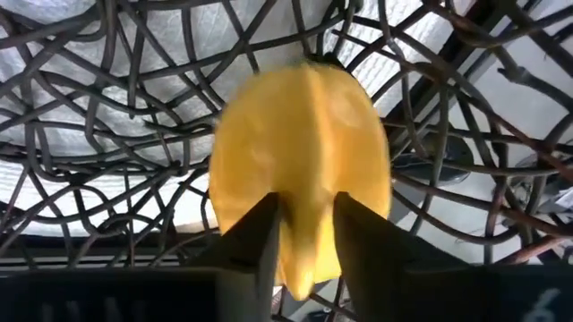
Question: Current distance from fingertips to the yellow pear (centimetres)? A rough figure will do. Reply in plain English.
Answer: 3 centimetres.

